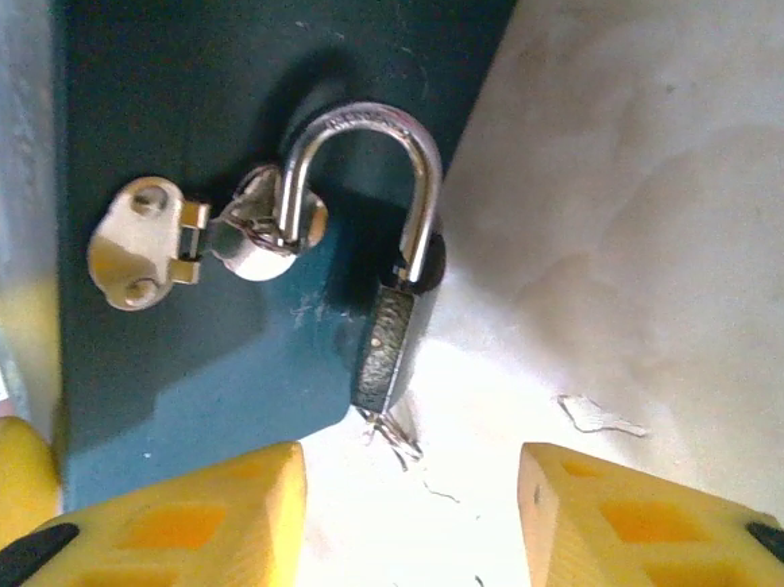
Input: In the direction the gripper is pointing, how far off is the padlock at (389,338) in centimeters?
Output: approx. 2.1 cm
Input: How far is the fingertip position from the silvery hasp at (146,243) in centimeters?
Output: approx. 5.7 cm
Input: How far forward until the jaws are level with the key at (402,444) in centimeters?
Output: approx. 3.9 cm
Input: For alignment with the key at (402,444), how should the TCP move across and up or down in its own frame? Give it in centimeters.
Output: left 0.2 cm, down 3.2 cm
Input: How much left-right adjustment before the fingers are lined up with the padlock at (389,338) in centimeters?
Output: left 0.5 cm
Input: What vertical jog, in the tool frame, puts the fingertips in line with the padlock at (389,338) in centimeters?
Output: up 1.4 cm
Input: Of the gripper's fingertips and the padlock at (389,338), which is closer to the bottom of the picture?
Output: the gripper's fingertips
